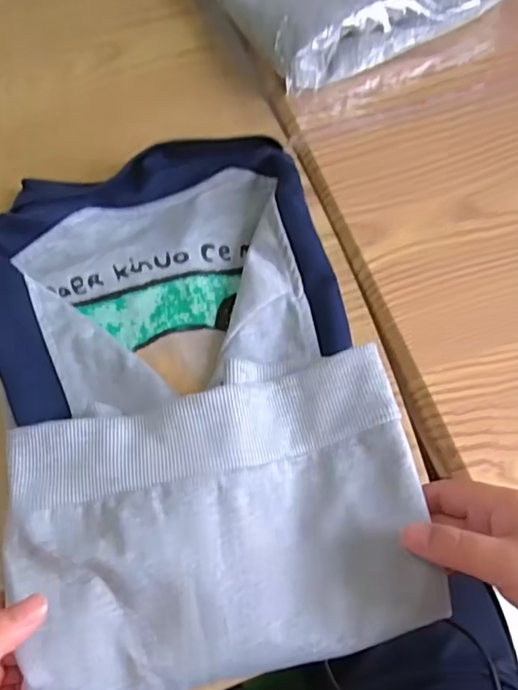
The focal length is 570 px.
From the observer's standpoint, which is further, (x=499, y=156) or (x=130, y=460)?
(x=499, y=156)

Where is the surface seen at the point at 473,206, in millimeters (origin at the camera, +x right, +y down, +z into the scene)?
(155, -90, 448)

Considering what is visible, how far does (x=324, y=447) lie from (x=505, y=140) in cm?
29.8

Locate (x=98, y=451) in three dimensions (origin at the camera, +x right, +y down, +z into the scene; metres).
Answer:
(-0.088, 0.062, 0.302)

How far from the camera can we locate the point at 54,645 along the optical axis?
10.12 inches

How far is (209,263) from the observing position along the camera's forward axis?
40.2 centimetres

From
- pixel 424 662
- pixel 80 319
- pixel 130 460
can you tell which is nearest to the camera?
pixel 130 460

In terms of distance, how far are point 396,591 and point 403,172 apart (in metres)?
0.306

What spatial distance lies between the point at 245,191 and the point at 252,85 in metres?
0.111

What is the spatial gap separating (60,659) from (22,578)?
4.6cm

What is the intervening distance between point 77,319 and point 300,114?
0.794 ft

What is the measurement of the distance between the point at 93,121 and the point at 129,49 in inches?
2.82

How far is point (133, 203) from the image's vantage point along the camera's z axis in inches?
16.85

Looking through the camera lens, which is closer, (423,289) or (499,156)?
(423,289)

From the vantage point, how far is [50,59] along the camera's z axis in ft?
1.666

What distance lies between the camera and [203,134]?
0.479 m

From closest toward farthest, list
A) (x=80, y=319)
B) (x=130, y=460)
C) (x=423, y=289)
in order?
(x=130, y=460) < (x=80, y=319) < (x=423, y=289)

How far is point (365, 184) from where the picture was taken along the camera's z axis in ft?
1.476

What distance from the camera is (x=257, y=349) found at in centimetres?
37.1

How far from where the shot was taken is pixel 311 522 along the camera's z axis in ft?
1.009

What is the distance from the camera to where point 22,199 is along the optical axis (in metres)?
0.419

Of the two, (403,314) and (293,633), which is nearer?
(293,633)

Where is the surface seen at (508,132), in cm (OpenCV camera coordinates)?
(18.8, -14.9, 47.9)
